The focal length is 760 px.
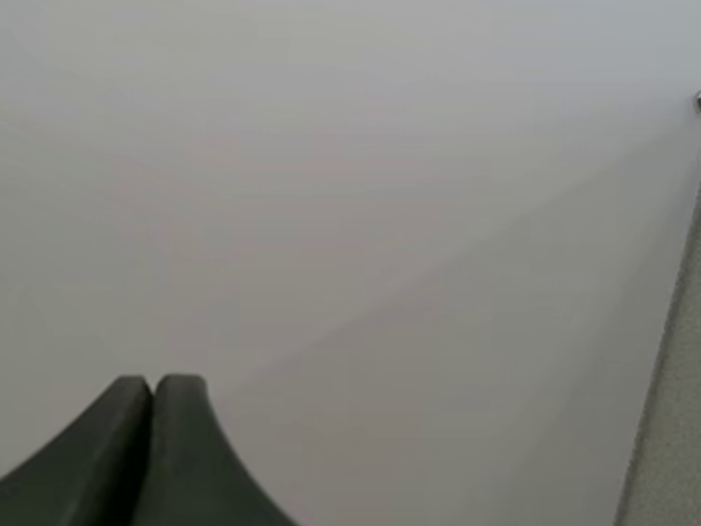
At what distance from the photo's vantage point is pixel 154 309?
497 millimetres

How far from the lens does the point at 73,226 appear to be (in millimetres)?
463

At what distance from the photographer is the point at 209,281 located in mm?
500

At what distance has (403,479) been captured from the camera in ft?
1.95

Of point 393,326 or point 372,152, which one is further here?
point 393,326

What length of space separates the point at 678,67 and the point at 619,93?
0.04m

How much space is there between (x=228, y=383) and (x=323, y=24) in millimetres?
250

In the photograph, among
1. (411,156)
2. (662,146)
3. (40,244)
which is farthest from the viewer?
(662,146)

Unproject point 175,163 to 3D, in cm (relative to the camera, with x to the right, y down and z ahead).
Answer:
(-11.0, -6.2, 46.6)

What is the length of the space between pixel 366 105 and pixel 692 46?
223 millimetres

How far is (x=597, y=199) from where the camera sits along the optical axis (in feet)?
1.81

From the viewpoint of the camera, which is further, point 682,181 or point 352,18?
point 682,181

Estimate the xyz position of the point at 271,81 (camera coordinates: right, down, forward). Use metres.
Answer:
(-0.049, -0.113, 0.464)

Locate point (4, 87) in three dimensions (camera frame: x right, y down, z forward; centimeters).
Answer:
(-20.5, -10.4, 42.3)

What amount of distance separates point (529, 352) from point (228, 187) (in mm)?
255

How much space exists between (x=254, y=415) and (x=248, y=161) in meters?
0.18

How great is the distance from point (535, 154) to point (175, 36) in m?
0.25

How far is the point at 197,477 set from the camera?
0.266 feet

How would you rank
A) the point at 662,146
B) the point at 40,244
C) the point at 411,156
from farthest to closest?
the point at 662,146 → the point at 411,156 → the point at 40,244

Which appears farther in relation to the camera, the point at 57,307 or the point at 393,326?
the point at 393,326

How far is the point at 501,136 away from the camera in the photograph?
0.52 meters

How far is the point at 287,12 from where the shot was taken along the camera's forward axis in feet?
1.48

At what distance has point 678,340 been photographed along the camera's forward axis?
0.60m
